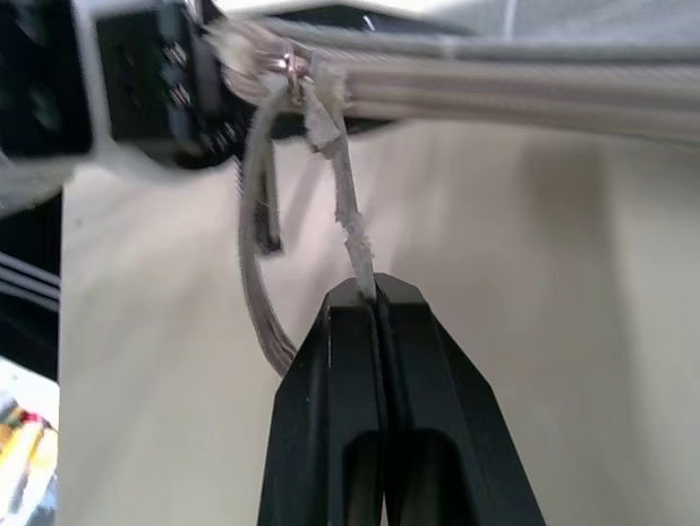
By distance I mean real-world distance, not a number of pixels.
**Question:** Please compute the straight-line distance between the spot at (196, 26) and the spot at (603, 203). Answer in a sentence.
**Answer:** The distance of the spot at (196, 26) from the spot at (603, 203) is about 126 mm.

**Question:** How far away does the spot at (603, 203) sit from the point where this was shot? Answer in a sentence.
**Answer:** The camera is separated from the spot at (603, 203) by 135 mm.

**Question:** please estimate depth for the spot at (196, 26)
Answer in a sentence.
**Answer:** The spot at (196, 26) lies at roughly 115 mm from the camera.

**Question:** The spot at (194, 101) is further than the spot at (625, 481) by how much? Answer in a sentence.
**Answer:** With the spot at (625, 481) set to zero depth, the spot at (194, 101) sits at 29 mm.

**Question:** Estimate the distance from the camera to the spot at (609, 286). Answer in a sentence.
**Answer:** Seen from the camera, the spot at (609, 286) lies at a depth of 118 mm.

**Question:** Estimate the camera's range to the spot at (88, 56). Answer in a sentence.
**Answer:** In camera coordinates, the spot at (88, 56) has a depth of 109 mm.

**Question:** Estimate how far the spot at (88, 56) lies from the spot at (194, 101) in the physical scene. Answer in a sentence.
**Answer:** The direct distance between the spot at (194, 101) and the spot at (88, 56) works out to 26 mm.

